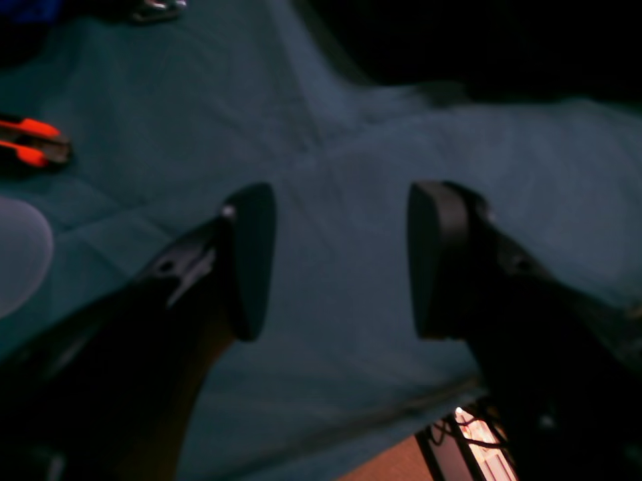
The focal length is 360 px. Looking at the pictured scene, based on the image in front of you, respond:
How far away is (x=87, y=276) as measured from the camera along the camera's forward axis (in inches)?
9.73

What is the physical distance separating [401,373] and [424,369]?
0.045 ft

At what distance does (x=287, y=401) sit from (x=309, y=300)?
0.192ft

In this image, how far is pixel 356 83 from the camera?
0.862ft

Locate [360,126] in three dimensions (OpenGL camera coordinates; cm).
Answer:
(2.8, 7.9, -25.3)

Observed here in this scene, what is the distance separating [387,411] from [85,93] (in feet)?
1.015

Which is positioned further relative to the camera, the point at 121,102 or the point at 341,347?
the point at 121,102

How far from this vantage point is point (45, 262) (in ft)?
0.826

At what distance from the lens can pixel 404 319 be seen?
0.698 ft

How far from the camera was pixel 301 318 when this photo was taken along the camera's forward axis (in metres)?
0.222

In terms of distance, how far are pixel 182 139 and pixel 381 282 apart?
17.2 centimetres

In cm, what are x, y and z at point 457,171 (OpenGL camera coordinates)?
(9.0, 4.6, -23.4)

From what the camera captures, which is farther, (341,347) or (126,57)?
(126,57)

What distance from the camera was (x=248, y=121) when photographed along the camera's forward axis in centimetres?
26.5

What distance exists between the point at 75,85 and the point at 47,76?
0.087 feet

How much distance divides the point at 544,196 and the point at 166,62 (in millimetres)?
289

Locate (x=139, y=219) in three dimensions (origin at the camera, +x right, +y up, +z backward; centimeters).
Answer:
(-12.0, 1.4, -25.4)

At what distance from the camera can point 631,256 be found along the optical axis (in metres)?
0.204

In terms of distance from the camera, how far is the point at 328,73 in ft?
0.880

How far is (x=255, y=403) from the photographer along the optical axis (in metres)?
0.212
